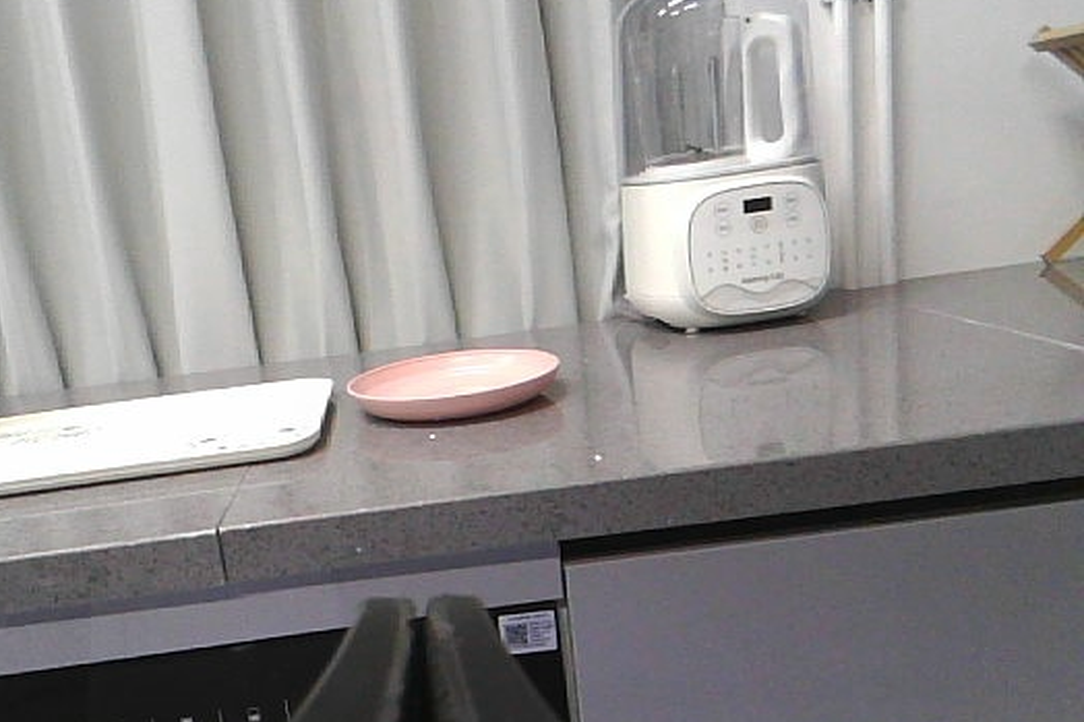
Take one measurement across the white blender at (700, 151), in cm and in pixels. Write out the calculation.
Actual size ≈ 21.8 cm
Opposite edges: (624, 160), (811, 140)
Size in pixels = √((811 − 624)² + (160 − 140)²) = 188 px
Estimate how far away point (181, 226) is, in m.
1.267
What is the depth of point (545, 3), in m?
1.245
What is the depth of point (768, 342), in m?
1.040
